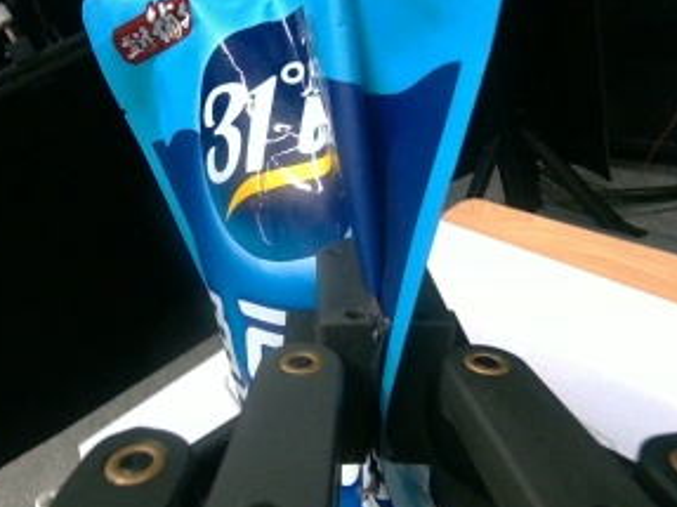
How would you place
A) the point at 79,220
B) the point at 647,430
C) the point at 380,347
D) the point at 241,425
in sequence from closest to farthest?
the point at 241,425 < the point at 380,347 < the point at 647,430 < the point at 79,220

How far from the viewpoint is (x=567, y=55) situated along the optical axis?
1.33 m

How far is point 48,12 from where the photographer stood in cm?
95.2

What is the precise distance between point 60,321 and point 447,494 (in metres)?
1.23

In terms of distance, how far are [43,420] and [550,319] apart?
1.18m

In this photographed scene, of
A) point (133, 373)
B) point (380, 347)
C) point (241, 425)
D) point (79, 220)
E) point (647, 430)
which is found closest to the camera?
point (241, 425)

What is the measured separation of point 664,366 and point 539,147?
3.980 ft

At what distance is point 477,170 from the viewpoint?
1623 mm

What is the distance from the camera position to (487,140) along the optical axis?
5.193ft

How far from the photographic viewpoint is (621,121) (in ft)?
5.09

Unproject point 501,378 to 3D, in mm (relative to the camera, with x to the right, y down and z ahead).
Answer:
(22, 17, 70)

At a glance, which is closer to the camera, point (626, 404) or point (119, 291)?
point (626, 404)

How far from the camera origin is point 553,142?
1.50 metres

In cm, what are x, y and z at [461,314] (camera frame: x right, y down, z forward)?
(12.1, 6.1, 51.6)

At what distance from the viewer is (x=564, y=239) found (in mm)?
584

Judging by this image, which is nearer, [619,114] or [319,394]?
[319,394]

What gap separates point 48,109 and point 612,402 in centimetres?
105.2

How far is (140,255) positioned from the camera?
3.809ft

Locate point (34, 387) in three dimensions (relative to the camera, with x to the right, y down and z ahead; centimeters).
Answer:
(-69.8, 30.9, 113.3)

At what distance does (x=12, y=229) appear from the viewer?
3.332 ft

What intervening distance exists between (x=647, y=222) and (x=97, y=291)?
1.47m

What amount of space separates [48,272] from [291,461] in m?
1.20

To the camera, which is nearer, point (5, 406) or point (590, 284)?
point (590, 284)
